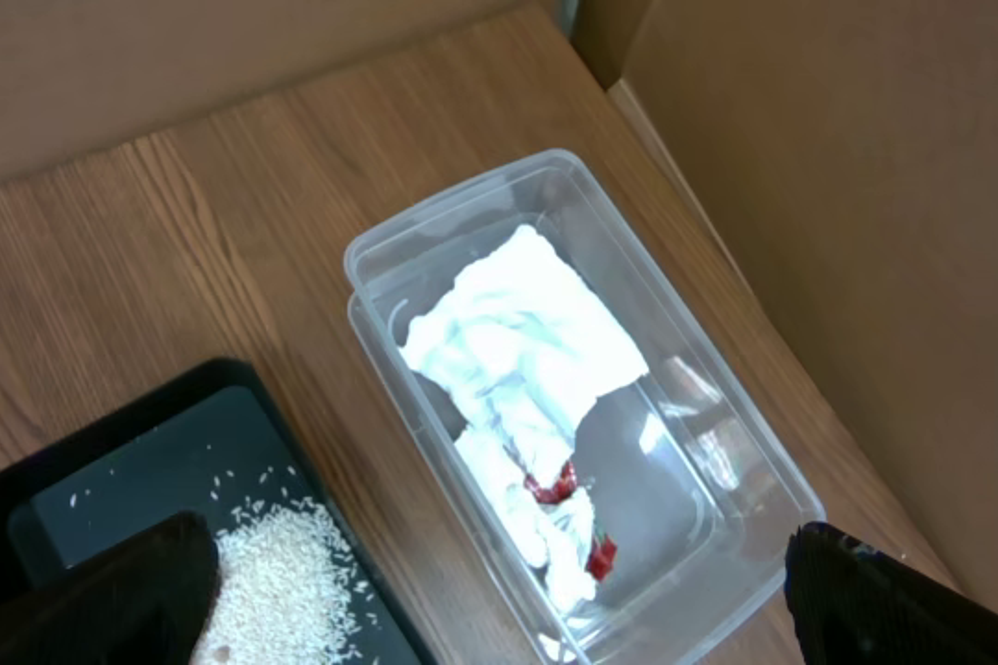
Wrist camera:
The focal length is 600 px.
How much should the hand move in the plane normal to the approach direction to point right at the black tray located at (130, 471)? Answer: left: 249 mm / down: 183 mm
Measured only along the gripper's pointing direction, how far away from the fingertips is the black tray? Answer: 243 mm
